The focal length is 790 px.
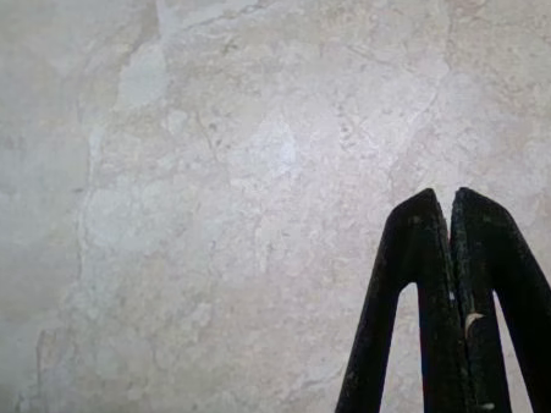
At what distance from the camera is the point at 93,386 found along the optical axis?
59.1cm

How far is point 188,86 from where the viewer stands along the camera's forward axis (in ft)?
1.927

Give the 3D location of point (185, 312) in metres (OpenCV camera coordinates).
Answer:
(-0.062, 0.076, 0.582)

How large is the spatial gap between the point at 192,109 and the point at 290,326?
0.171 m

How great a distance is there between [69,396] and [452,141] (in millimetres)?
331

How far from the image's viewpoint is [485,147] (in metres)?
0.552

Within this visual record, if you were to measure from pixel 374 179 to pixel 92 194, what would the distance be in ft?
0.667

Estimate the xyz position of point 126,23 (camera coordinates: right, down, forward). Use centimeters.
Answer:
(-10.3, -13.0, 59.6)

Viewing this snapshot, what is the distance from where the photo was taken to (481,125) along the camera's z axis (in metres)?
0.553

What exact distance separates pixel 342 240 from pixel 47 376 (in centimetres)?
23.6

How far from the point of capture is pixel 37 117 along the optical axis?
1.981 ft

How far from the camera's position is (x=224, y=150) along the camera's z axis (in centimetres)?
58.2

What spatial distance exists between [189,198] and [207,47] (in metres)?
0.109

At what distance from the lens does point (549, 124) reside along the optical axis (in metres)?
0.545

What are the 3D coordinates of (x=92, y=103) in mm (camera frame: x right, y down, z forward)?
(-128, -73, 598)

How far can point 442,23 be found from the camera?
560 millimetres

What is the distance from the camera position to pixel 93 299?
0.593 meters
